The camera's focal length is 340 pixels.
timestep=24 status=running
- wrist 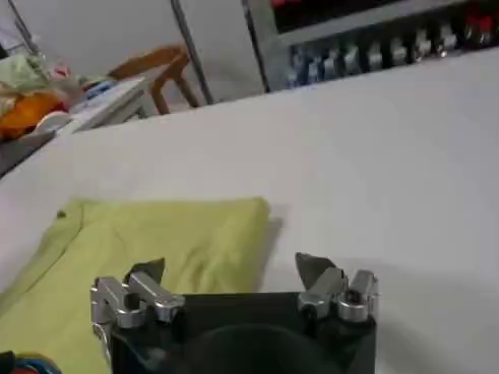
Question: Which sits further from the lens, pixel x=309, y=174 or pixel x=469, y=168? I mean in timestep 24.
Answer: pixel x=309, y=174

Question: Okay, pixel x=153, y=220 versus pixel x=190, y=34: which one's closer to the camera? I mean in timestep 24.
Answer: pixel x=153, y=220

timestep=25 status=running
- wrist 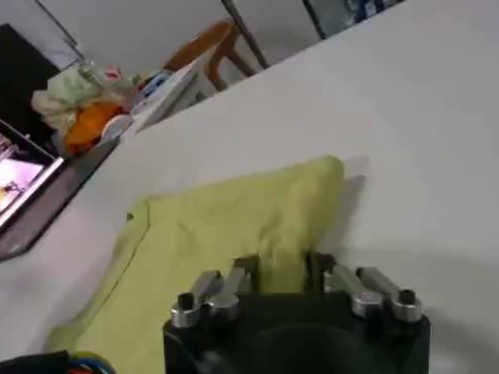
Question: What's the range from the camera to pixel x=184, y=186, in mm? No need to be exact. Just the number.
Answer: 454

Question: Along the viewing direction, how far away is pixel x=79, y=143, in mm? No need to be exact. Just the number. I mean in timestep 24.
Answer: 717

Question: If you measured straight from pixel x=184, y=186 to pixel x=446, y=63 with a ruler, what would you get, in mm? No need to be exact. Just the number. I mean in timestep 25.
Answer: 331

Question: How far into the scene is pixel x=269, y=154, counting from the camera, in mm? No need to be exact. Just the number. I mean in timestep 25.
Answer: 381

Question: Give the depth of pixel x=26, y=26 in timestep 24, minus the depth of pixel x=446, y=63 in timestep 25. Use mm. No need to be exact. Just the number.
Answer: 1910

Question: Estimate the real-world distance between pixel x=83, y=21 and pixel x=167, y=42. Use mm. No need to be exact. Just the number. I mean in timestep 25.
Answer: 598

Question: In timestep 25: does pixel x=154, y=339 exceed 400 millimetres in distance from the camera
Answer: no

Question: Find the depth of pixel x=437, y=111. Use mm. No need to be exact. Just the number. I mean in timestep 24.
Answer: 382

